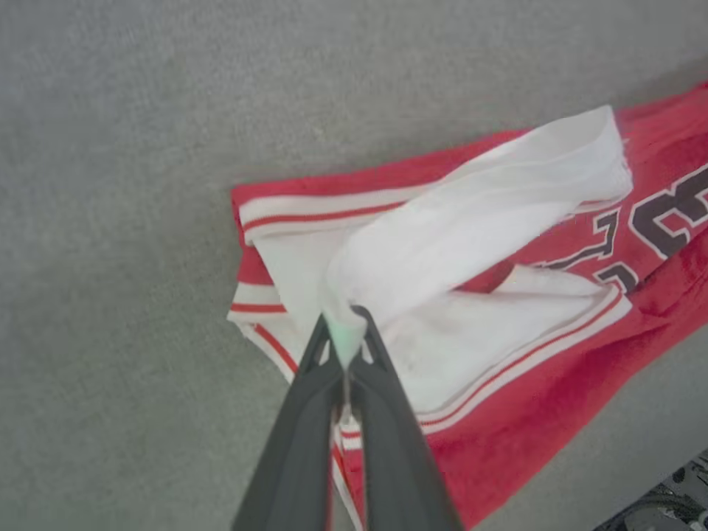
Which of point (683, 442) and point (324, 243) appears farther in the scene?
point (683, 442)

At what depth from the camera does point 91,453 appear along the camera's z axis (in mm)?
167

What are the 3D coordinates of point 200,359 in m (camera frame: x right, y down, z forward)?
(-0.075, 0.046, 0.176)

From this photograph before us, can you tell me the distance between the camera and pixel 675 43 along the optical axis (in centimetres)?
23.7

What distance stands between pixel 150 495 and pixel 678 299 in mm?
314

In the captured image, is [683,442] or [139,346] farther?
[683,442]

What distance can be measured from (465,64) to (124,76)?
0.188m

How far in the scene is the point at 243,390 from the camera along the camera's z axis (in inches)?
7.05

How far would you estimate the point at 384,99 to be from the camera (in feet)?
0.645

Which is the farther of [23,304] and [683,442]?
[683,442]

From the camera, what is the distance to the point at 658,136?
0.215m

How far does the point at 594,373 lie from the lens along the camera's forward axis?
200 mm

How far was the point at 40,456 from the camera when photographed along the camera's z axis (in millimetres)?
163

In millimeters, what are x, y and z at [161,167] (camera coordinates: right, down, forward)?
(-96, -49, 178)

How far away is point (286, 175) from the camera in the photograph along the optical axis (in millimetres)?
185

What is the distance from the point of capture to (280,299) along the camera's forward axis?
0.558 feet

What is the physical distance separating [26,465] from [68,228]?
114 mm

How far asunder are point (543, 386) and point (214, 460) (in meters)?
0.176

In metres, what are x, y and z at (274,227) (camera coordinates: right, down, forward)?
(-0.037, -0.018, 0.171)

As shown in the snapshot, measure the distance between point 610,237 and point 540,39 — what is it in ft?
0.426

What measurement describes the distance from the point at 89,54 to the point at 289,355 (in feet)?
0.617
